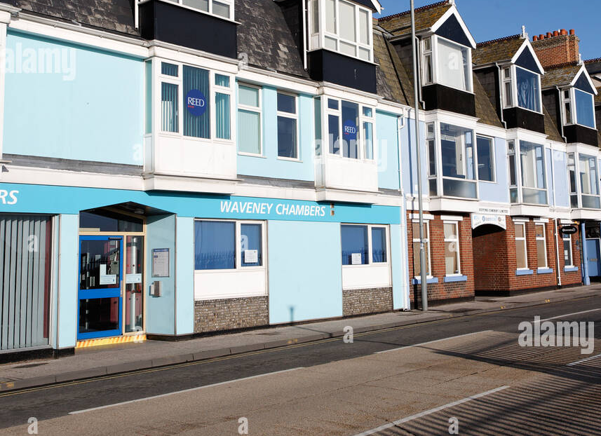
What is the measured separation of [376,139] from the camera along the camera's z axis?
23.0 meters

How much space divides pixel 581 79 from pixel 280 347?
2711cm

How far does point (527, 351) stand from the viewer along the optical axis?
41.8ft

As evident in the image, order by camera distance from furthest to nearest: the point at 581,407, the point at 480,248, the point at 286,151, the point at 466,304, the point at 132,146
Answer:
the point at 480,248
the point at 466,304
the point at 286,151
the point at 132,146
the point at 581,407

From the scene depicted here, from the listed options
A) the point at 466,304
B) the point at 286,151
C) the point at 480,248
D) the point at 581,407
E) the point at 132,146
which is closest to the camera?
the point at 581,407

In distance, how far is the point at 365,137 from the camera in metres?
22.1

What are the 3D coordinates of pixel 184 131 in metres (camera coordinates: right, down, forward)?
(-2.87, -2.17, 16.86)

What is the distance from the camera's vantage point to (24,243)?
14.5m

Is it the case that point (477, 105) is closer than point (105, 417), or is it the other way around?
point (105, 417)

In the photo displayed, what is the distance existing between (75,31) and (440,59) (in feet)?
48.7

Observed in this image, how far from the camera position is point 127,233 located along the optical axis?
17.3 meters

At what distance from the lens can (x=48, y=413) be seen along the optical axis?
924cm

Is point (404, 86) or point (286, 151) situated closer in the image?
point (286, 151)

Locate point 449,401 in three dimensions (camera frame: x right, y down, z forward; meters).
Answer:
(1.94, 2.39, 8.72)

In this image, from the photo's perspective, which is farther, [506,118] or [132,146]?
[506,118]

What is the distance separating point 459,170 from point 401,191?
3.74 m

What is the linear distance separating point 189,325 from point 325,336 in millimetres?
3395

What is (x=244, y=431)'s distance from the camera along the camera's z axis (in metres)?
7.47

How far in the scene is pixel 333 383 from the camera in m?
10.3

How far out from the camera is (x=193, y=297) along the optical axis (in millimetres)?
17219

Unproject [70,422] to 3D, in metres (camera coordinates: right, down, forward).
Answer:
(-2.78, 2.47, 8.49)

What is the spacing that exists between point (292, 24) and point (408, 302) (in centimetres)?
1039

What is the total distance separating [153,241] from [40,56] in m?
5.20
